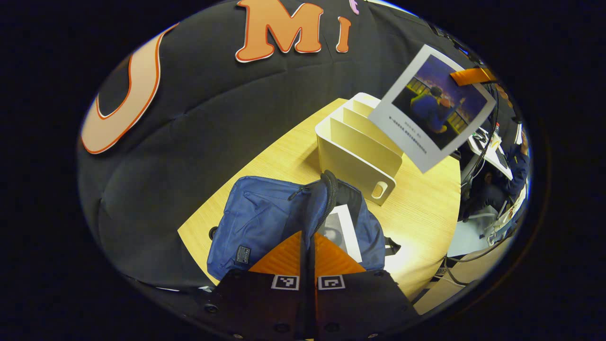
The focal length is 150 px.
In camera coordinates, the spot at pixel (192, 220) has a depth of 0.41 meters.
The depth at the spot at pixel (416, 168) is 0.47 meters.
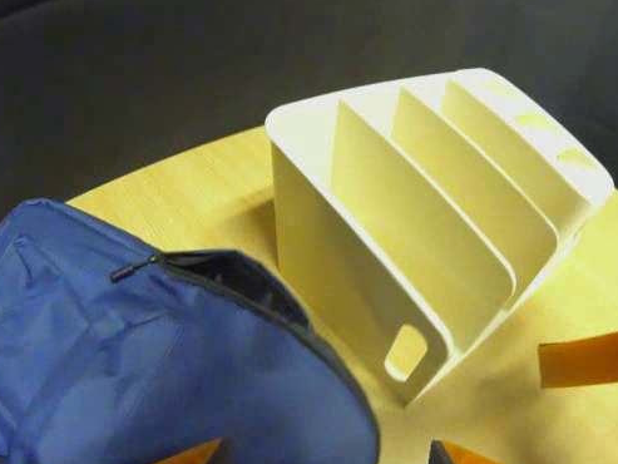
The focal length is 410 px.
In camera coordinates, the spot at pixel (512, 421) has a depth of 0.32 meters.
The depth at the spot at pixel (384, 334) is 0.31 meters.
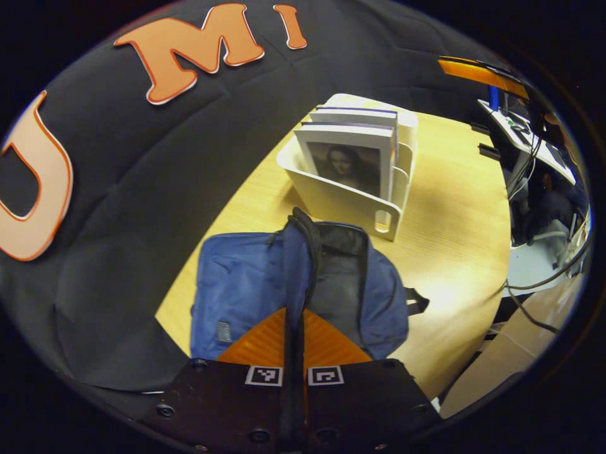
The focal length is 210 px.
In camera coordinates, the spot at pixel (132, 147) has a depth of 0.25 meters.
The depth at the spot at pixel (270, 218) is 0.53 meters.
